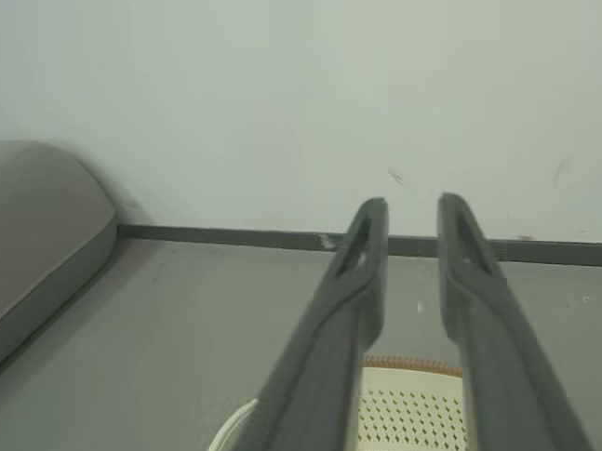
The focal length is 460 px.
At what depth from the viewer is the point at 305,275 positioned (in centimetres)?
88.3

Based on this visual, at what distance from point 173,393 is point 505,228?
0.58 meters

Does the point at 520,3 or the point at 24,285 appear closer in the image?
the point at 520,3

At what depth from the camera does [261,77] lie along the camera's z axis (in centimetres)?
69.6

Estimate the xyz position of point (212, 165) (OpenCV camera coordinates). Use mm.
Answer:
(-158, -115, 904)

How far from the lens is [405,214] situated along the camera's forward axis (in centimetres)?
74.5

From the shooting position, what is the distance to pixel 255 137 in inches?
31.32

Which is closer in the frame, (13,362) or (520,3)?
(520,3)

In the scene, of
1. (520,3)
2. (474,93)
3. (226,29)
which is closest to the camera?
(520,3)

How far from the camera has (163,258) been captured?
112.8 cm

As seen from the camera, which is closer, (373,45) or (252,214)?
(373,45)

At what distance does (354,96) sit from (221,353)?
18.78 inches

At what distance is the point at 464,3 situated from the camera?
0.47 metres

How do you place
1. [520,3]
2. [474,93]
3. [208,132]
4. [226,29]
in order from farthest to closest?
[208,132], [226,29], [474,93], [520,3]

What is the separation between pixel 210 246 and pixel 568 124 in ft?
2.63

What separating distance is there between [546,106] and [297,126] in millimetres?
376

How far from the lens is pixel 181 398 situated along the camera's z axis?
77.3cm

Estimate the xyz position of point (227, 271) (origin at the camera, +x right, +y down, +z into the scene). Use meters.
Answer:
(-0.140, 0.091, 0.991)

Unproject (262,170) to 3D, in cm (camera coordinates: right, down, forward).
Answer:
(-6.1, -9.9, 84.5)

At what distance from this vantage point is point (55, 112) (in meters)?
1.04

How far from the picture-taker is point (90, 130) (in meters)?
1.02

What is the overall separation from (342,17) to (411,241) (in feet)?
1.27

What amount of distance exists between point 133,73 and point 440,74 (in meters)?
0.55
